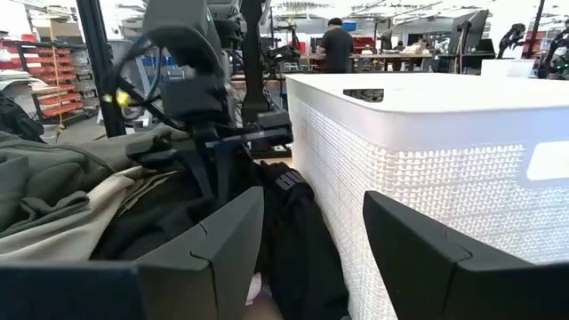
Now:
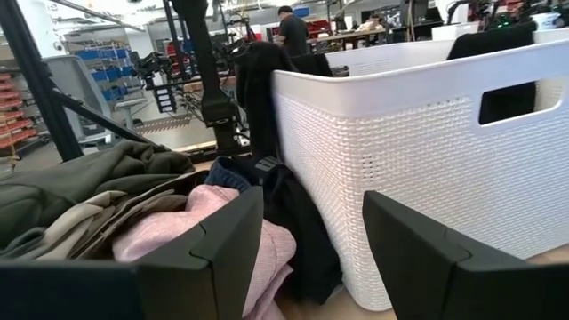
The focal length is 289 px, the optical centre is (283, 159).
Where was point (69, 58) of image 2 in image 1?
[123, 42]
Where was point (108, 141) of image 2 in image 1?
[145, 124]
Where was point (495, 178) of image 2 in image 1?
[536, 235]
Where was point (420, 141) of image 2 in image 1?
[461, 184]
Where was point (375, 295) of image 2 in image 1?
out of view
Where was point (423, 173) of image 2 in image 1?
[458, 217]
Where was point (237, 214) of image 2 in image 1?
on the gripper
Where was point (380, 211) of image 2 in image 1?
on the gripper
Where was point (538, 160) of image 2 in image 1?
out of view
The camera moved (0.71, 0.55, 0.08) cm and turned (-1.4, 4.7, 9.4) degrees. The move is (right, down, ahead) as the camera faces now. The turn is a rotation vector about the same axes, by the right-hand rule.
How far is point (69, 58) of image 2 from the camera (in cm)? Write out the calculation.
Match in image 1: (123, 42)
Lens distortion: small
Without the rotation = (123, 42) rotated by (1.4, -4.7, -9.4) degrees = (70, 59)
Parallax in x = 70 − 69 = 1 px, too small to triangulate
Depth by eye ≈ 231.3 cm
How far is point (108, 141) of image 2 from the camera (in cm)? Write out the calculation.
Match in image 1: (145, 124)
Lens distortion: small
Without the rotation = (145, 124) rotated by (1.4, -4.7, -9.4) degrees = (110, 141)
Parallax in x = 110 − 108 = 2 px, too small to triangulate
Depth by eye ≈ 224.4 cm
